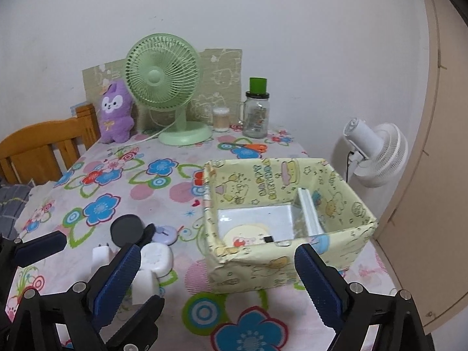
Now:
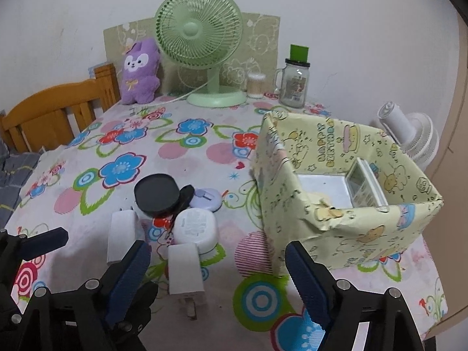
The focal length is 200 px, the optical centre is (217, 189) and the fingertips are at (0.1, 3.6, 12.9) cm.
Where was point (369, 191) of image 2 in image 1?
[304, 219]
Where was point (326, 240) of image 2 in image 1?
[236, 268]
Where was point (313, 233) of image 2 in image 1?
[218, 264]
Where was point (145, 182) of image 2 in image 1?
[118, 222]
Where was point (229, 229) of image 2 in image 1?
[182, 258]
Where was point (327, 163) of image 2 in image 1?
[269, 196]
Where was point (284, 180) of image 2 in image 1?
[204, 225]
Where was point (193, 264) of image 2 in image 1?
[150, 285]
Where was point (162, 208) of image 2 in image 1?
[130, 243]
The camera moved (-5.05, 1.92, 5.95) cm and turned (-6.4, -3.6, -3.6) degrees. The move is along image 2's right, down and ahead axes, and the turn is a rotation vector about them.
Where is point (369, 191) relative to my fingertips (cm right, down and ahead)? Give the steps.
Match in image 1: (304, 219)
Lens distortion: too large to triangulate
Depth ≈ 18.9 cm
Right of the camera ≈ 18.3 cm
Down from the camera ≈ 0.2 cm
From the fingertips = (right, down, depth) - fingertips = (18.3, 0.2, 18.9) - (0.1, 3.6, 12.9) = (18.2, -3.4, 6.0) cm
Between the fingers? no
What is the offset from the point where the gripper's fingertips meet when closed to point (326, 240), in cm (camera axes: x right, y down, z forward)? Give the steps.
Match in image 1: (236, 268)
Lens distortion: too large to triangulate
Depth ≈ 12.0 cm
Right of the camera ≈ 7.5 cm
Down from the camera ≈ 3.5 cm
From the fingertips = (right, down, depth) - fingertips = (7.5, 3.5, 12.0) - (0.1, 3.6, 12.9) = (7.4, -0.1, -0.9) cm
Between the fingers? no
